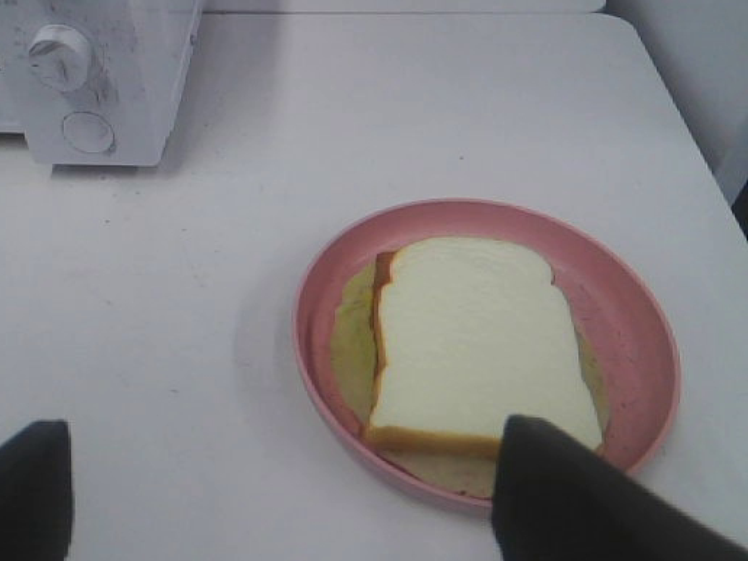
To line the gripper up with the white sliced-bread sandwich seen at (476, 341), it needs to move 103 millimeters right.
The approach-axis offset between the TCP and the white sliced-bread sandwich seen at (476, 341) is 233 millimeters.
